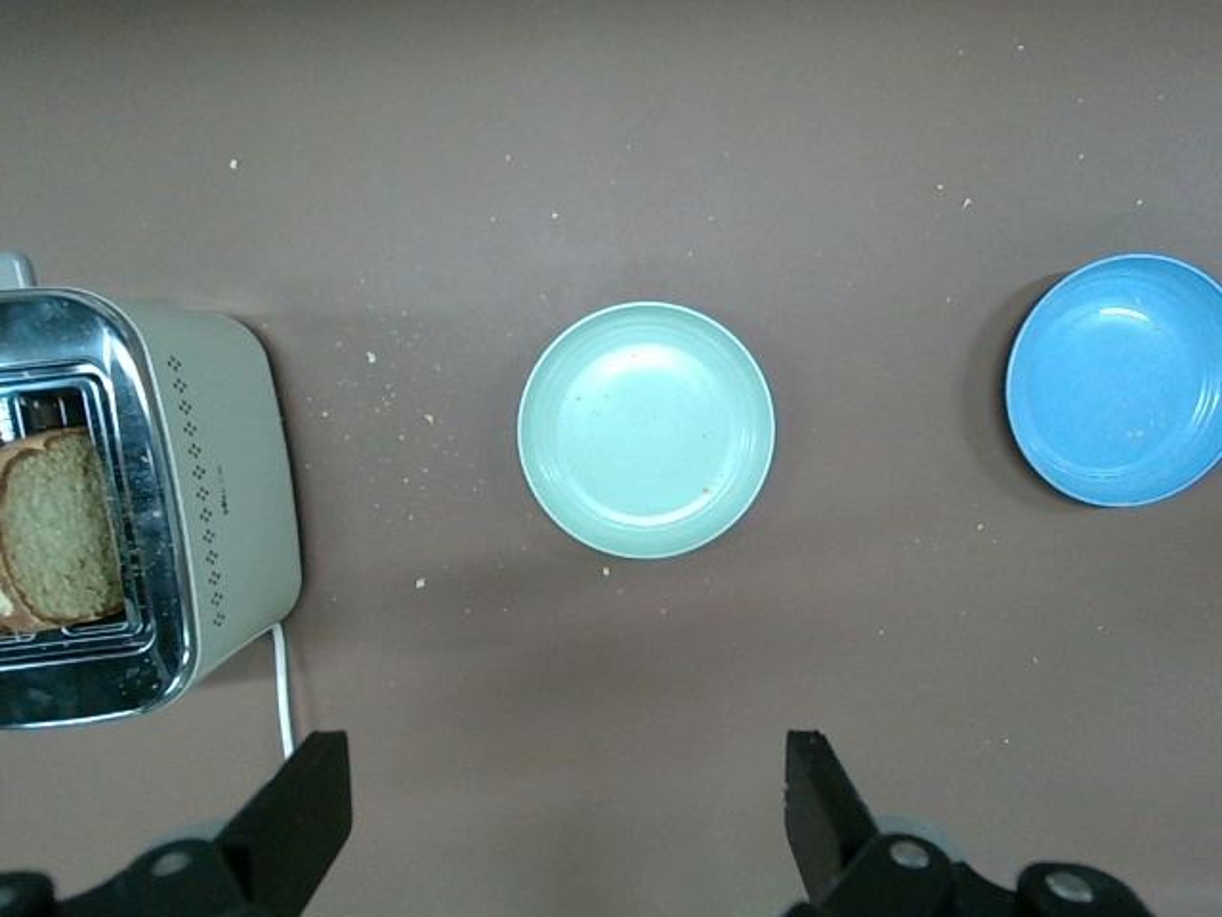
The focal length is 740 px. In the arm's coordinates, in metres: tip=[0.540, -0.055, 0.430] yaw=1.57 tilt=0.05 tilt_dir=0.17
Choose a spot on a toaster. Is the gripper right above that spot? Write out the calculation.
Toaster: pixel (172, 392)
Where the gripper would land: (599, 468)
Gap right in the picture ≈ -0.245 m
Gap up in the picture ≈ 0.073 m
Picture right, in the arm's axes = (cos(yaw), sin(yaw)) = (cos(1.57), sin(1.57)) = (0.001, 1.000)
Picture up, in the arm's axes = (-sin(yaw), cos(yaw)) = (-1.000, 0.001)
Move = gap right × picture right + gap up × picture up = -0.245 × (0.001, 1.000) + 0.073 × (-1.000, 0.001) = (-0.073, -0.245) m
Target = tip + move = (0.540, -0.055) + (-0.073, -0.245) = (0.467, -0.300) m
Length of the move = √((-0.073)² + (-0.245)²) = 0.256 m
Lined up (within 0.02 m)? 0.256 ≥ 0.02, so no
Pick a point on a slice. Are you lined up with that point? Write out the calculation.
Slice: pixel (62, 577)
Where the gripper would land: (599, 468)
Gap right in the picture ≈ -0.300 m
Gap up in the picture ≈ -0.028 m
Picture right, in the arm's axes = (cos(yaw), sin(yaw)) = (cos(1.57), sin(1.57)) = (0.001, 1.000)
Picture up, in the arm's axes = (-sin(yaw), cos(yaw)) = (-1.000, 0.001)
Move = gap right × picture right + gap up × picture up = -0.300 × (0.001, 1.000) + (-0.028) × (-1.000, 0.001) = (0.028, -0.300) m
Target = tip + move = (0.540, -0.055) + (0.028, -0.300) = (0.568, -0.355) m
Length of the move = √(0.028² + (-0.300)²) = 0.301 m
Lined up (within 0.02 m)? 0.301 ≥ 0.02, so no
